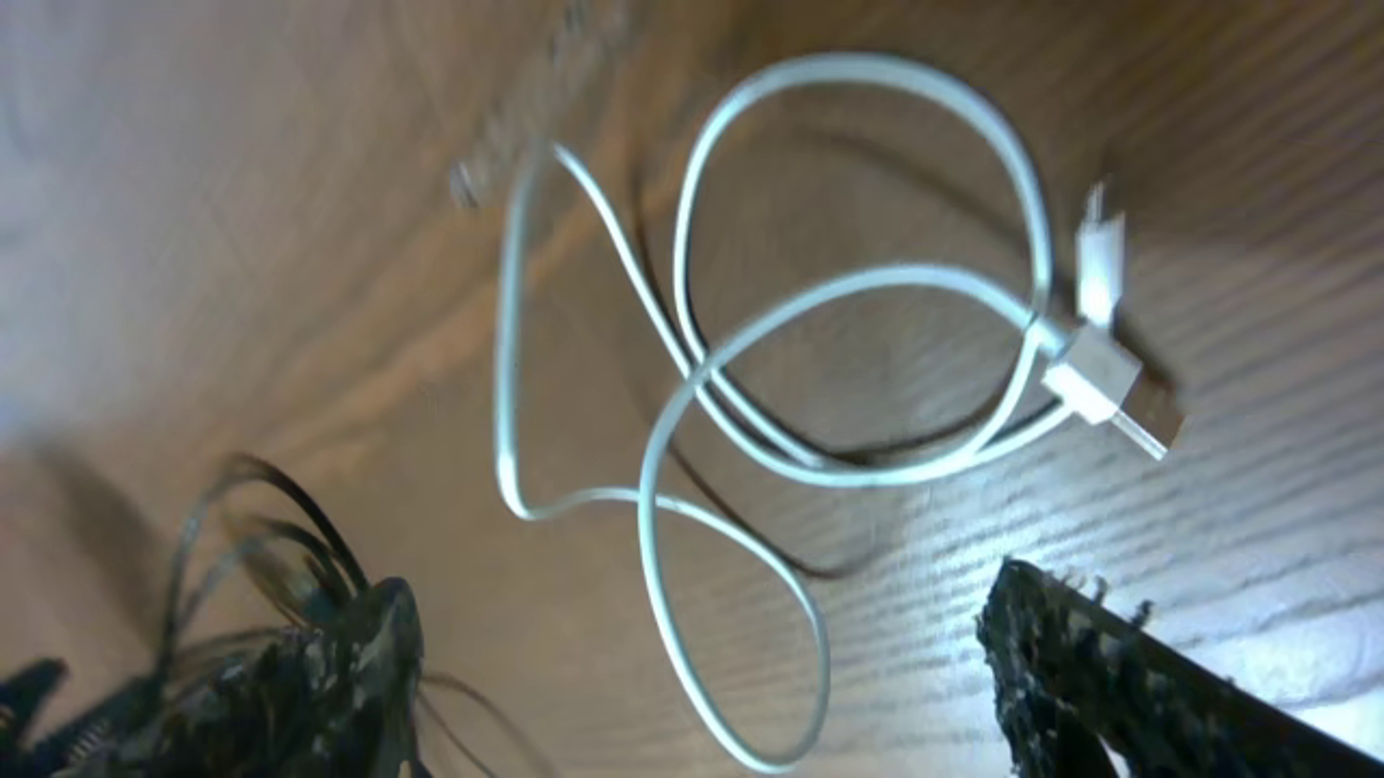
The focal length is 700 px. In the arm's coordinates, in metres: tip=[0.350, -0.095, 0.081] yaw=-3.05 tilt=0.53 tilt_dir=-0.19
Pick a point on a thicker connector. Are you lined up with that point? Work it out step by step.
Thicker connector: pixel (1097, 377)
Where the gripper would land: (871, 436)
Error right in the image ~ 0.044 m
Error up in the image ~ 0.024 m
Image right, in the arm's axes = (cos(yaw), sin(yaw)) = (cos(-3.05), sin(-3.05)) = (-0.996, -0.091)
Image up, in the arm's axes = (-sin(yaw), cos(yaw)) = (0.091, -0.996)
Move = error right * image right + error up * image up = 0.044 * (-0.996, -0.091) + 0.024 * (0.091, -0.996) = (-0.042, -0.028) m
Goal = tip + move = (0.350, -0.095) + (-0.042, -0.028) = (0.308, -0.123) m
Distance to move = sqrt((-0.042)**2 + (-0.028)**2) = 0.050 m
Lined up (within 0.02 m)? 0.050 >= 0.02, so no
